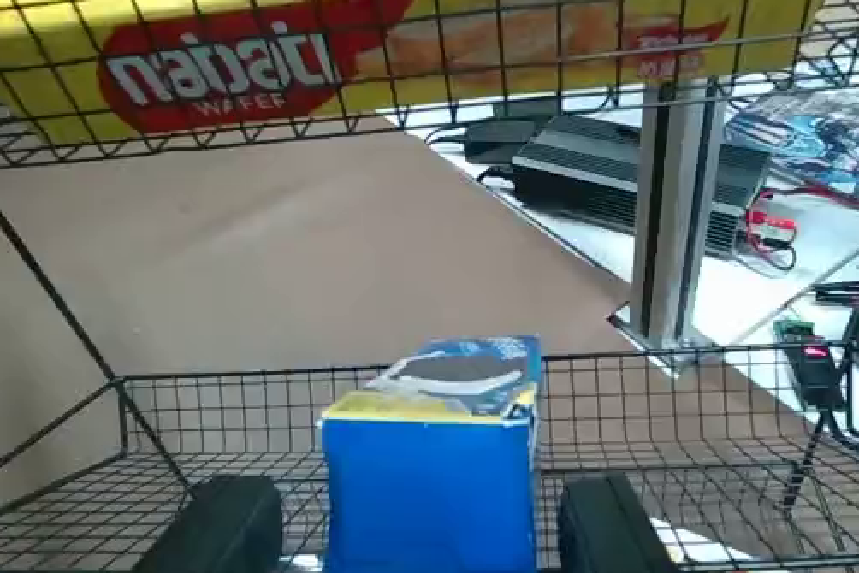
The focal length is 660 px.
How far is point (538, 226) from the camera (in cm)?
70.9
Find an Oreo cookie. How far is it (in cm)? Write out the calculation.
Location: (433, 505)
Edges: (327, 472), (532, 473)
Apparent size = sqrt((532 - 327)**2 + (473 - 472)**2) = 205 px
True size ~ 5.4 cm
Distance = focal length * true size / apparent size = 660 * 5.4 / 205 = 17.4 cm
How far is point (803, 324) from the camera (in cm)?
55.1
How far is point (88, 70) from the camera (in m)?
0.153
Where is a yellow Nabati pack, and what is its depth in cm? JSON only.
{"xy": [423, 24], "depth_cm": 14.3}
